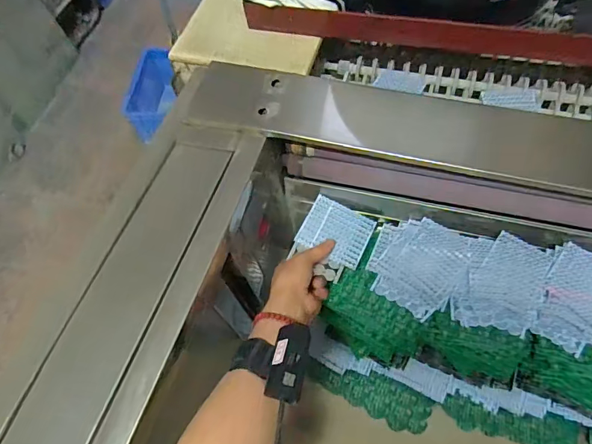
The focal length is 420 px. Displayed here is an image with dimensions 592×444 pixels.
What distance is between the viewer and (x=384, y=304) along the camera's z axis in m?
0.55

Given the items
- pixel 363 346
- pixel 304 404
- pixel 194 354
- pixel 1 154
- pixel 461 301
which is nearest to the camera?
pixel 194 354

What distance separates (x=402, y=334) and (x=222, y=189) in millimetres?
288

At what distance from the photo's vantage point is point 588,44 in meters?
0.59

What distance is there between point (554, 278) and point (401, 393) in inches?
10.30

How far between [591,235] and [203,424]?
509 millimetres

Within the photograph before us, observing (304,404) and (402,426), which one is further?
(304,404)

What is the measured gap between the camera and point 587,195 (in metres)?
0.47

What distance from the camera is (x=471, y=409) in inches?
22.51

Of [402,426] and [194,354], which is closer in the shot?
[194,354]

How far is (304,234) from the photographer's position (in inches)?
22.60

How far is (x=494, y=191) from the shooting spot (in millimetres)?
529

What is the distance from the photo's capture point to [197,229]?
45.0 cm

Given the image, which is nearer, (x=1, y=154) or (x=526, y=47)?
(x=526, y=47)

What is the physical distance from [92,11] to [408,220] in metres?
2.50

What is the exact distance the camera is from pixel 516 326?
0.50m

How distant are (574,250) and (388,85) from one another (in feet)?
1.08

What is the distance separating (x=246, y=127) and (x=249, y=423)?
1.083 feet

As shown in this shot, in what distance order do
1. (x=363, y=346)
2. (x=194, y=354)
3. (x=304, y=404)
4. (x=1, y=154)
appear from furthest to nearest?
(x=1, y=154) > (x=304, y=404) > (x=363, y=346) > (x=194, y=354)

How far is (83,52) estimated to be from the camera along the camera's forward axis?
96.62 inches

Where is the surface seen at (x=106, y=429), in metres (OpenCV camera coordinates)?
(-0.158, 0.175, 0.364)

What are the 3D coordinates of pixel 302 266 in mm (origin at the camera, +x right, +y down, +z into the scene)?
(9, 56, 528)

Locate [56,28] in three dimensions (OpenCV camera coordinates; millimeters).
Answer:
(-1088, -882, 2038)
